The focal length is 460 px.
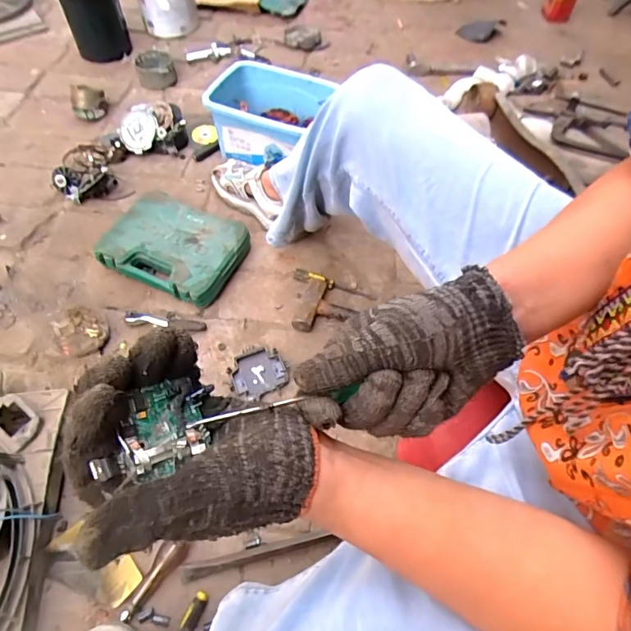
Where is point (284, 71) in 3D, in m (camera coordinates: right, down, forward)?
(-0.071, -0.561, 1.063)

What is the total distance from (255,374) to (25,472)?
0.359 metres

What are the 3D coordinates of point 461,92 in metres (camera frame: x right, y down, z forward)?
(0.388, -0.593, 1.226)

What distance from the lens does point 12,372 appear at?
0.783 metres

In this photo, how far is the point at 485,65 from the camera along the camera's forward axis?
1296 mm

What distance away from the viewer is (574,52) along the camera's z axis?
1.390 m

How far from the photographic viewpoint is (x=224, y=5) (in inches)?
61.79

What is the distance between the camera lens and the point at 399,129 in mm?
530

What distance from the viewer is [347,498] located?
245 millimetres

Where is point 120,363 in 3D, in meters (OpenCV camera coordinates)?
(-0.094, 0.023, 0.224)

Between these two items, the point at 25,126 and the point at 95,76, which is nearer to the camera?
the point at 25,126

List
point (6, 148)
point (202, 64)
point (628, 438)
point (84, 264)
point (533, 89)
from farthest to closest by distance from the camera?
point (202, 64), point (533, 89), point (6, 148), point (84, 264), point (628, 438)

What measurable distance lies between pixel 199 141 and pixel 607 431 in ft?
3.704

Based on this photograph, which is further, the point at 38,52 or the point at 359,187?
the point at 38,52

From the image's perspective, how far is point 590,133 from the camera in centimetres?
102.5

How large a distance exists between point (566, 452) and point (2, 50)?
5.805 feet

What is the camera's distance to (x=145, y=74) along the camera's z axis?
4.189 feet

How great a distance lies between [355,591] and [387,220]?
17.05 inches

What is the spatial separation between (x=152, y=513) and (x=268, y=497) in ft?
0.178

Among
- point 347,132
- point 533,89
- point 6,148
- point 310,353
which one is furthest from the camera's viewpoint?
point 533,89

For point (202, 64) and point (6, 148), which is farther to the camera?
point (202, 64)

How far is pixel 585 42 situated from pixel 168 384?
1.726m

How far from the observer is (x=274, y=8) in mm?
1544
